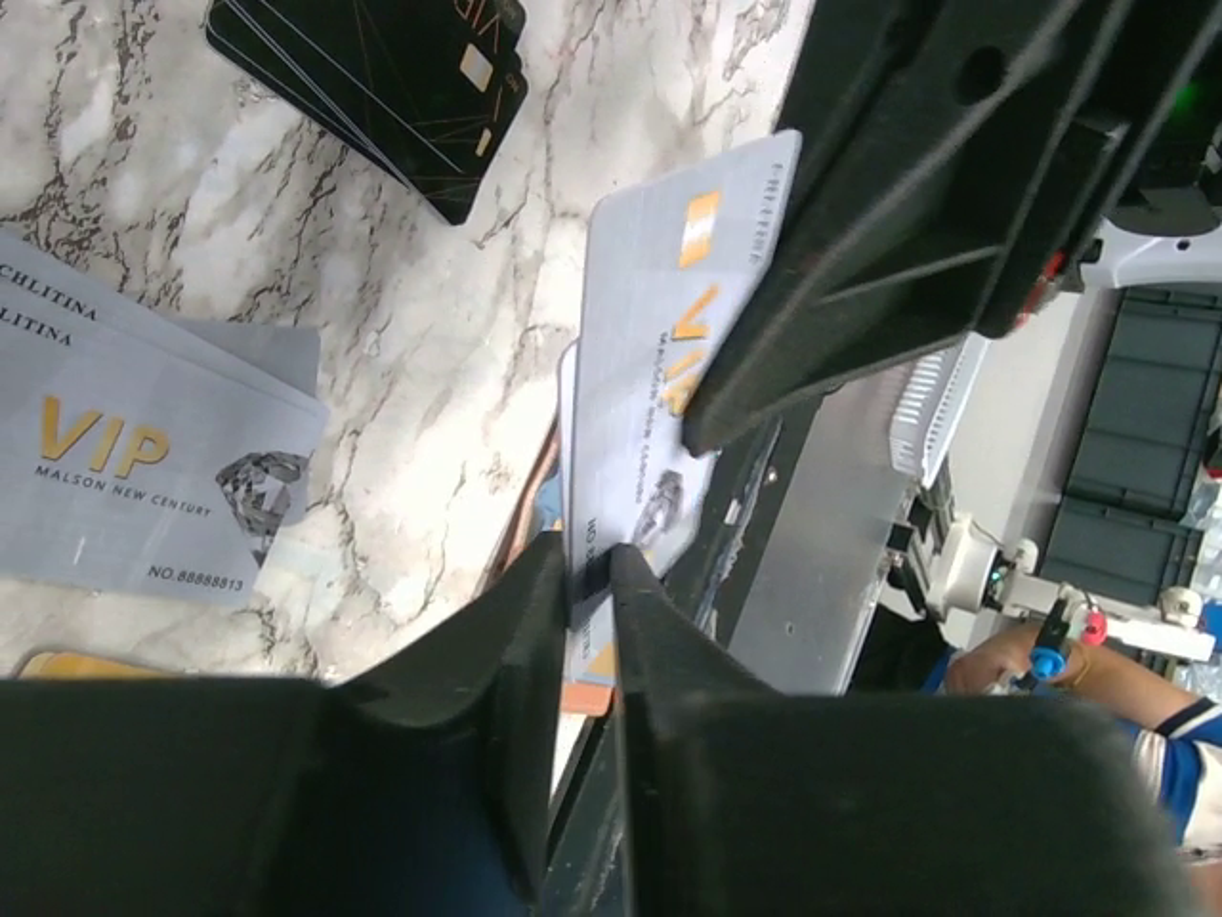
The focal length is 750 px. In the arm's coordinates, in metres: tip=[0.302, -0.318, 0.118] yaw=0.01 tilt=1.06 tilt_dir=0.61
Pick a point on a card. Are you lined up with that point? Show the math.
Card: pixel (680, 247)
Where the gripper would land if it went straight down: (299, 467)
Error right in the picture ≈ 0.000 m
Error up in the picture ≈ 0.062 m
Picture right, in the arm's axes = (cos(yaw), sin(yaw)) = (cos(0.01), sin(0.01)) = (1.000, 0.010)
Picture up, in the arm's axes = (-sin(yaw), cos(yaw)) = (-0.010, 1.000)
Move = error right · picture right + error up · picture up = 0.000 · (1.000, 0.010) + 0.062 · (-0.010, 1.000) = (-0.001, 0.062) m
Goal = tip + move = (0.302, -0.318) + (-0.001, 0.062) = (0.301, -0.256) m
Length of the move = √((-0.001)² + 0.062²) = 0.062 m
Lined up (within 0.02 m)? 0.062 ≥ 0.02, so no
